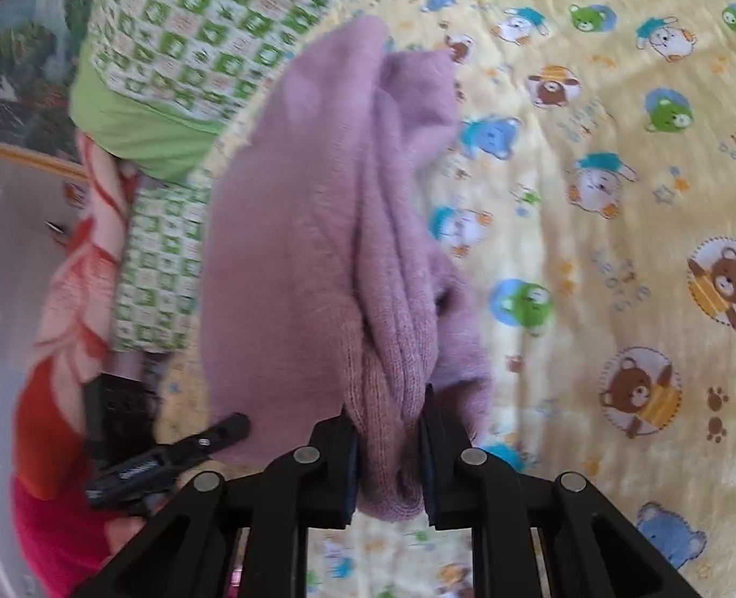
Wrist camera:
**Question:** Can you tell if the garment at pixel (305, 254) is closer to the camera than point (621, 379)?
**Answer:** nope

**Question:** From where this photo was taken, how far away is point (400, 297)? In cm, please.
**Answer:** About 11.2 cm.

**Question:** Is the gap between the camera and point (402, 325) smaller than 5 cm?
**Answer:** nope

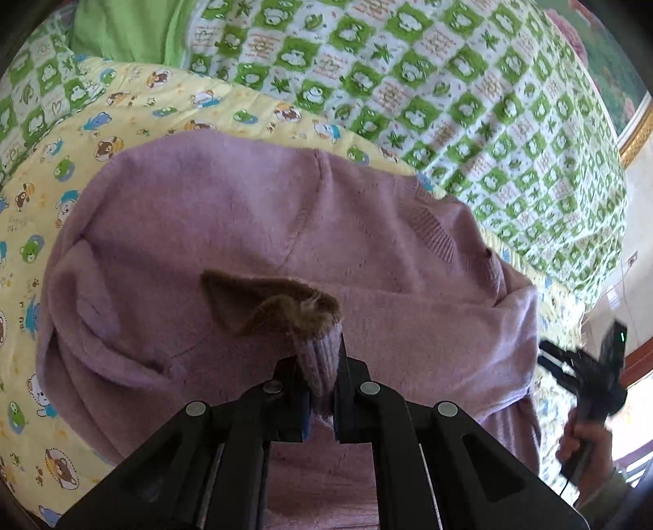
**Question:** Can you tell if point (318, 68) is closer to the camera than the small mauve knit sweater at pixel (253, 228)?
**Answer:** nope

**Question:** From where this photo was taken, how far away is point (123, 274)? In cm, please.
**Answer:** About 14.6 cm.

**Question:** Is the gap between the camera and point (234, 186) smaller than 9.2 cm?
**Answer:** nope

